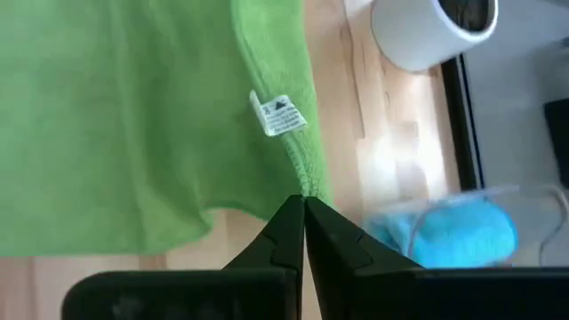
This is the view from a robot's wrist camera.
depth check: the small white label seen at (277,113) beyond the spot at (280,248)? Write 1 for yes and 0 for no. 1
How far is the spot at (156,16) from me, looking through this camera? About 22.0 centimetres from the camera.
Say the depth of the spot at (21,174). The depth is 17.9 centimetres.
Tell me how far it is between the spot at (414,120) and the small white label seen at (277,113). The distance is about 23.9 centimetres.
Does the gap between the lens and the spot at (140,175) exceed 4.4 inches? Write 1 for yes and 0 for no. 1
